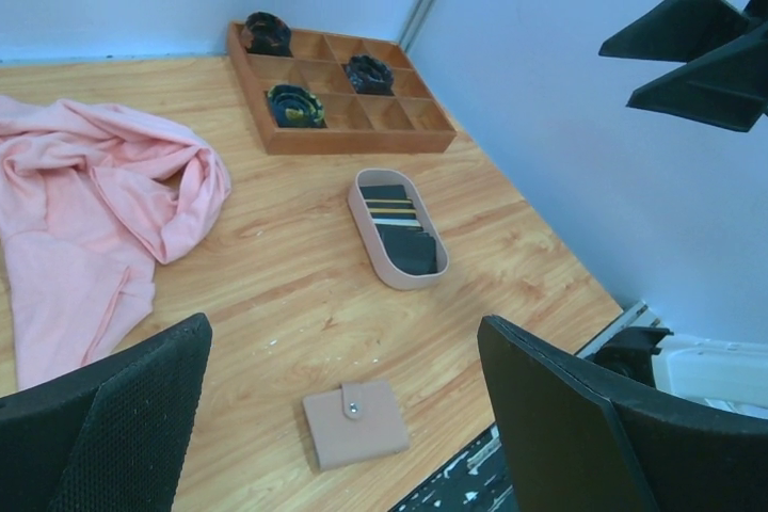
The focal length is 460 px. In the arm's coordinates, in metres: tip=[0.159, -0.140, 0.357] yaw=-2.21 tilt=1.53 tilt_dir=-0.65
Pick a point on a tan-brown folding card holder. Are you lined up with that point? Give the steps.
Tan-brown folding card holder: at (358, 429)
Where the gripper would land if lowered straight down: (210, 502)
Offset right in the picture ≈ 0.136 m
Offset up in the picture ≈ 0.079 m
Picture right, in the arm's axes = (cos(yaw), sin(yaw)) = (cos(-2.21), sin(-2.21)) = (-0.597, -0.803)
Picture up, in the arm's axes = (-sin(yaw), cos(yaw)) = (0.803, -0.597)
Move = offset right × picture right + offset up × picture up = 0.136 × (-0.597, -0.803) + 0.079 × (0.803, -0.597) = (-0.018, -0.156) m
Target = tip + move = (0.159, -0.140) + (-0.018, -0.156) = (0.141, -0.296) m
Length of the move = √((-0.018)² + (-0.156)²) = 0.157 m
Lined up (within 0.02 m)? 0.157 ≥ 0.02, so no
